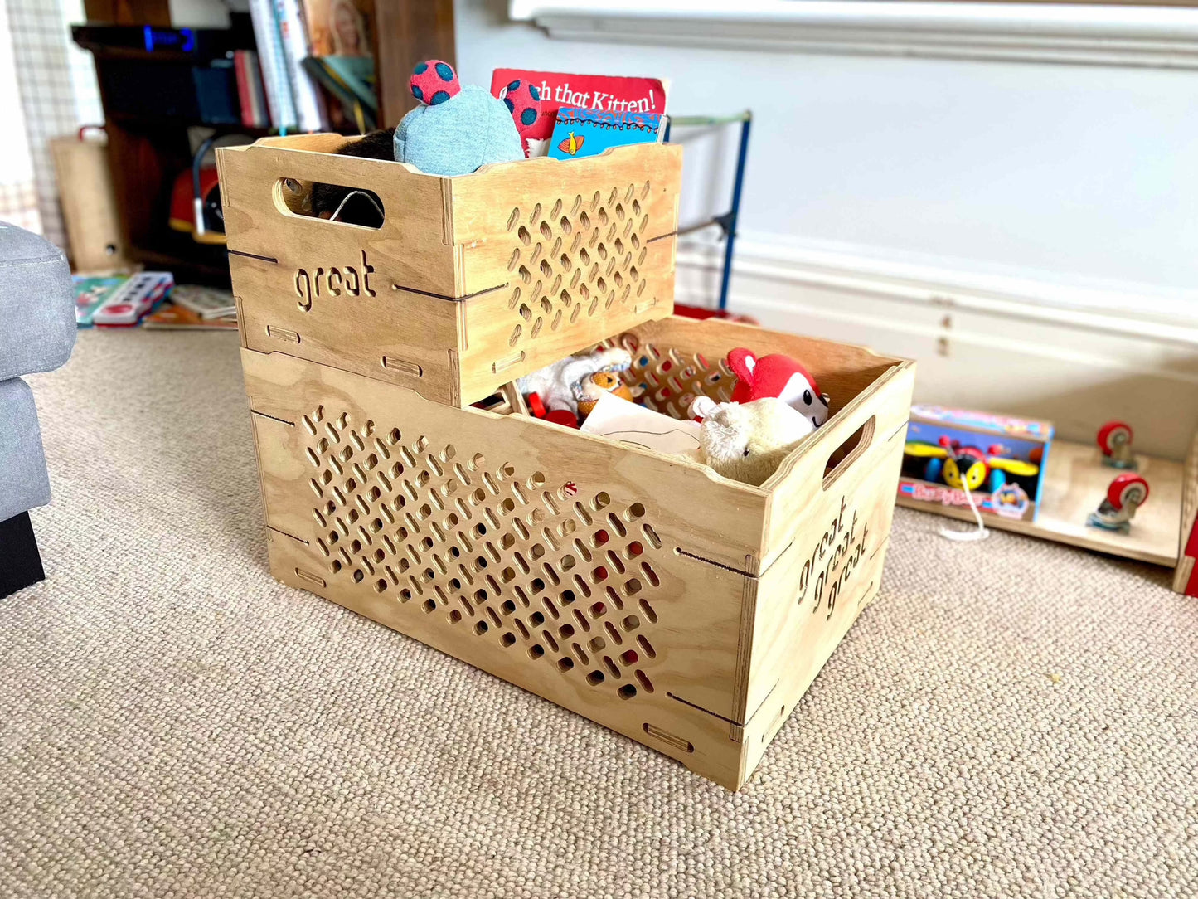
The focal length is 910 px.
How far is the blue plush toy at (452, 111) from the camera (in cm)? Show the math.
Edge pixels: (393, 134), (520, 134)
Real span ≈ 12.2 cm
Apparent span = 520 − 393 = 127 px
Distance from the camera = focal length × real span ÷ apparent span = 910 × 12.2 ÷ 127 = 87.4 cm
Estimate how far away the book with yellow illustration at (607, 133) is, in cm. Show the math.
Edge pixels: (553, 132), (661, 139)
Real span ≈ 12.7 cm
Apparent span = √((661 − 553)² + (139 − 132)²) = 108 px
Distance from the camera = focal length × real span ÷ apparent span = 910 × 12.7 ÷ 108 = 107.0 cm
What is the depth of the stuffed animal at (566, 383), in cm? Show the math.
Edge pixels: (521, 394), (623, 348)
Real span ≈ 13.7 cm
Apparent span = √((623 − 521)² + (394 − 348)²) = 112 px
Distance from the camera = focal length × real span ÷ apparent span = 910 × 13.7 ÷ 112 = 111.3 cm
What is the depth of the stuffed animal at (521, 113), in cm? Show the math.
Edge pixels: (501, 90), (528, 156)
Real span ≈ 8.7 cm
Apparent span = √((528 − 501)² + (156 − 90)²) = 71 px
Distance from the camera = focal length × real span ÷ apparent span = 910 × 8.7 ÷ 71 = 111.5 cm
